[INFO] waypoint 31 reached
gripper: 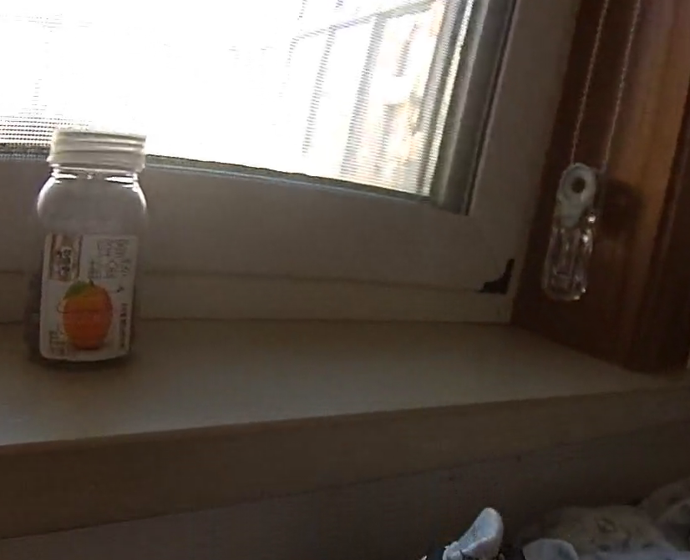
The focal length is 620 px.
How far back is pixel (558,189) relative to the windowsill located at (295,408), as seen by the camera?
My estimate is 0.182 m.

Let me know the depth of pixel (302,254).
About 0.347 m.

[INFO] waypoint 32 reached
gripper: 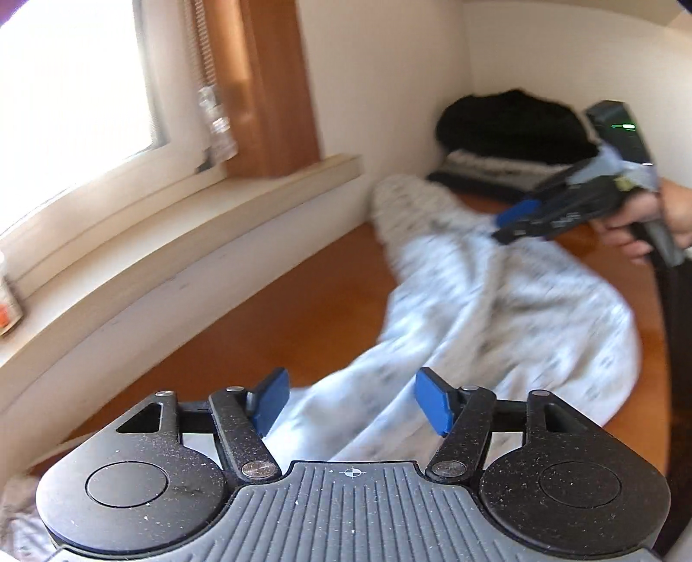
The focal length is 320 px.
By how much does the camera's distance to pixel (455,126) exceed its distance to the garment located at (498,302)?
By about 0.249 m.

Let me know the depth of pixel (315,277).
Pixel (315,277) sits about 0.352 m away.

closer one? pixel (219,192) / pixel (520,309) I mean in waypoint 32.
Pixel (520,309) is in front.

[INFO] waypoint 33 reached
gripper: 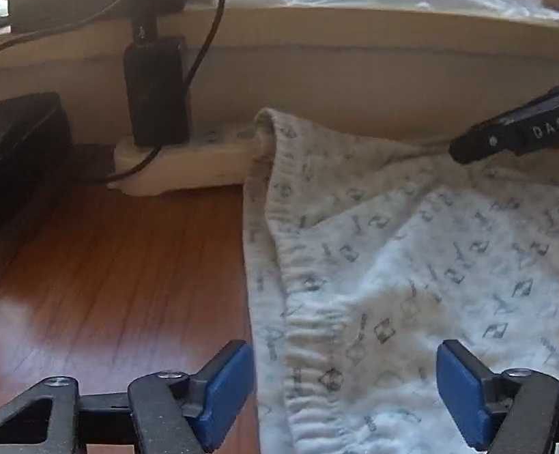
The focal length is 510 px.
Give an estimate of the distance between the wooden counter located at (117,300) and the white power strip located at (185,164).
Looks like 0.114 m.

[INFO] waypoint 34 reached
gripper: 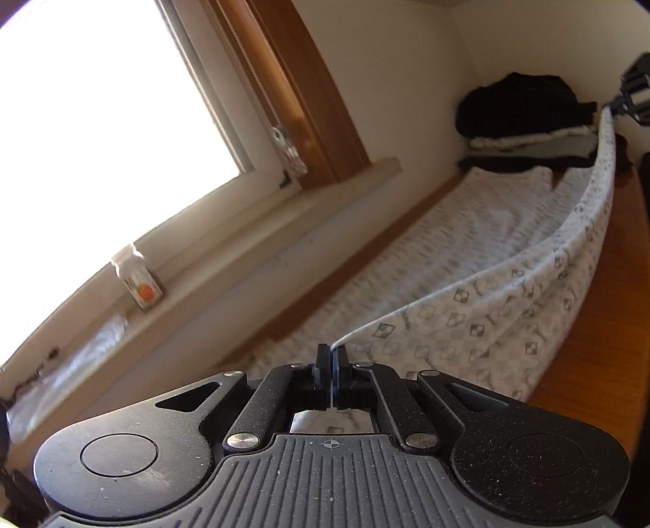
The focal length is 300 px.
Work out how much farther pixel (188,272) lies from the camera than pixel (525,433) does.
Pixel (188,272) sits 0.330 m further back.

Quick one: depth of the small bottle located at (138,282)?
Maybe 0.322 m.

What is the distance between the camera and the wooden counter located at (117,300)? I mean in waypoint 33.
Maybe 0.238 m.

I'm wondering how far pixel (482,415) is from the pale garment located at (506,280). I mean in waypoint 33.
Looks like 0.159 m.

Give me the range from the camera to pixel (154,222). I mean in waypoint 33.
Estimated at 0.296 m.

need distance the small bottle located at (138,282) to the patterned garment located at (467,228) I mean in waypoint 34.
I get 0.440 m.

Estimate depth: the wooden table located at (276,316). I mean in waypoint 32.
0.306 m.

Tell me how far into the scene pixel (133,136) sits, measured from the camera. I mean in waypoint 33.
Roughly 0.326 m from the viewpoint.

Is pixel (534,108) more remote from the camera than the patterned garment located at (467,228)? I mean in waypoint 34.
yes

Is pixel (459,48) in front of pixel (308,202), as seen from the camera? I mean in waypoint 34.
no

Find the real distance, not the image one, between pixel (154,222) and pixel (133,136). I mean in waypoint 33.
Straight line: 0.069 m.

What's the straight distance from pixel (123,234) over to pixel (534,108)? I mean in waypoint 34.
They're about 0.802 m apart.

